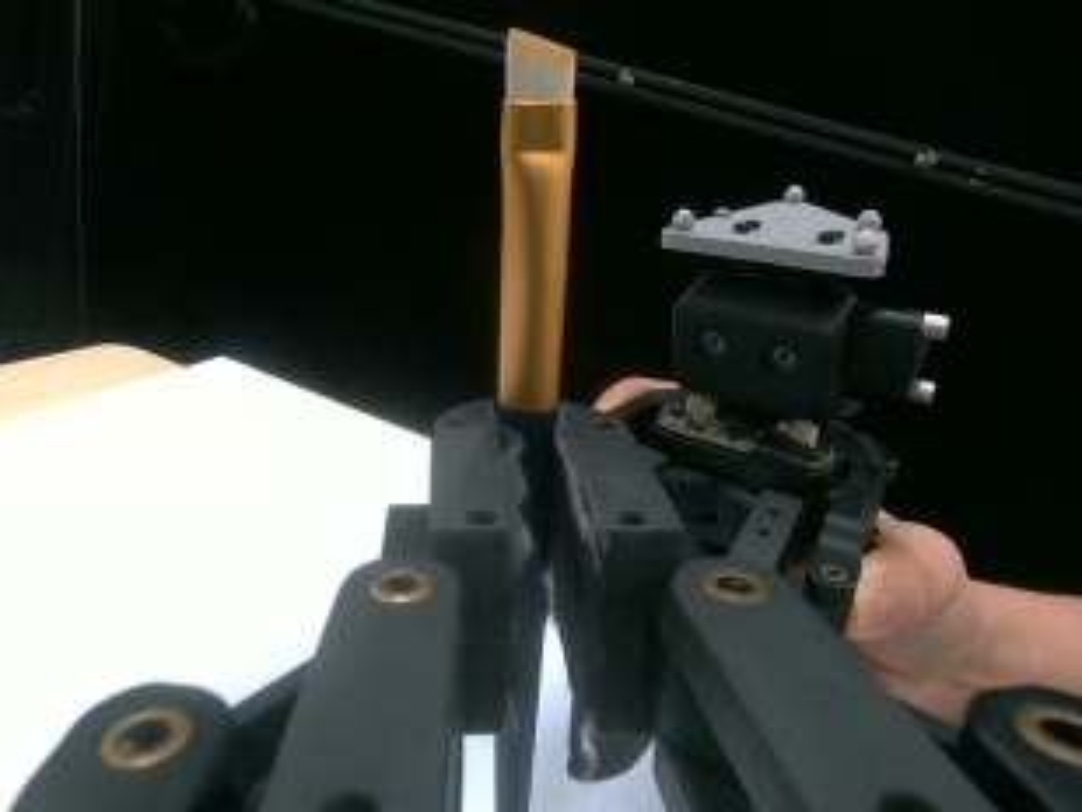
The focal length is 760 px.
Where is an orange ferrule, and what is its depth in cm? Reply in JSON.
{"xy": [533, 264], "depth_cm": 9.4}
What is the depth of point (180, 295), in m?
1.472
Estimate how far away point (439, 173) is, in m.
1.212
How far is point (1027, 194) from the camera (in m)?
0.928
